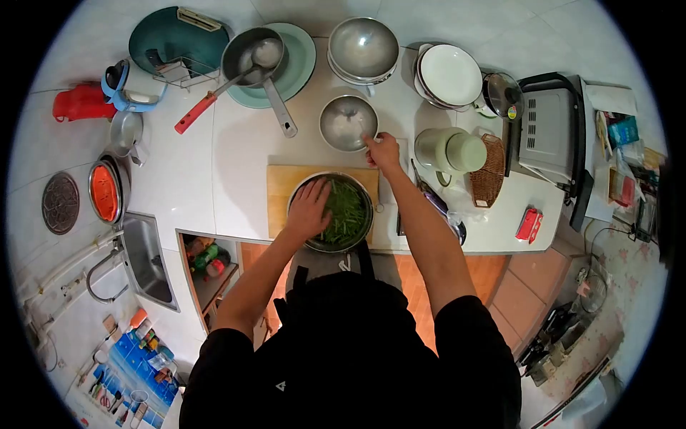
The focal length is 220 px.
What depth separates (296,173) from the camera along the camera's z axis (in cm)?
63.7

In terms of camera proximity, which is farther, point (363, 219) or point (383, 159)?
point (363, 219)

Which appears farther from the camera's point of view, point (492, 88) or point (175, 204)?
point (175, 204)

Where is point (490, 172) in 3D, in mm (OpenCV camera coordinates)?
(538, -150, 644)

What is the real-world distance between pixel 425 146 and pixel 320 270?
1.577 ft

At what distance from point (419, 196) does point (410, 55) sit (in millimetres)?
507

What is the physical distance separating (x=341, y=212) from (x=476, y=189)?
47.6cm

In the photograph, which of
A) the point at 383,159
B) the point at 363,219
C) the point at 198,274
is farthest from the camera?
the point at 198,274

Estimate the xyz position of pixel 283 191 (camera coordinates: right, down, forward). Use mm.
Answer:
(-172, -71, 649)

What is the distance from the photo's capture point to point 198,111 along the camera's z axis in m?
0.351

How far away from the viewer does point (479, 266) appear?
157.6 centimetres

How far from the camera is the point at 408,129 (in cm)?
61.4

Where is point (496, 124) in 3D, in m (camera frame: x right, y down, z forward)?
(0.567, -0.328, 0.601)

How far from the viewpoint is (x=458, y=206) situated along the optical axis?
23.85 inches

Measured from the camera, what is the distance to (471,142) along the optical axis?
402mm

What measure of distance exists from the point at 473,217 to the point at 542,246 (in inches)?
21.40

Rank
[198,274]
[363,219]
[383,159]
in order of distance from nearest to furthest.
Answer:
[383,159]
[363,219]
[198,274]

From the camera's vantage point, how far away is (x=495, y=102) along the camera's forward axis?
1.815 feet

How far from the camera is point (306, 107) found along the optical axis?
22.41 inches

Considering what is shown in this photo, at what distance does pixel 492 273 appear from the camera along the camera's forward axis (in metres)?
1.516

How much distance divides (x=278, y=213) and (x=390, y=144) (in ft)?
1.283

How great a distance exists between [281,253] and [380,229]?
1.130 ft

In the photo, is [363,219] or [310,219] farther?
[363,219]
